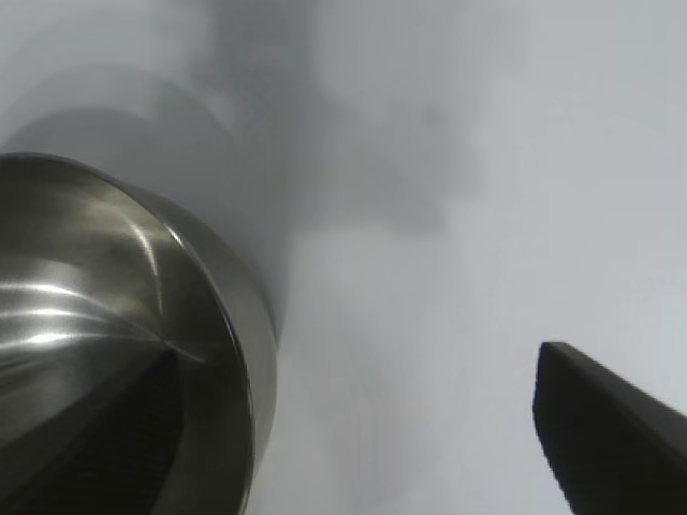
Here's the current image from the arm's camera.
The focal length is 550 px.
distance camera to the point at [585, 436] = 0.100 metres
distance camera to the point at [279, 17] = 0.320 metres
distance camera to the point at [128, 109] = 0.342 metres
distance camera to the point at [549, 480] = 0.289 metres
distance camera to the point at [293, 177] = 0.319 metres
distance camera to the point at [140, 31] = 0.340 metres
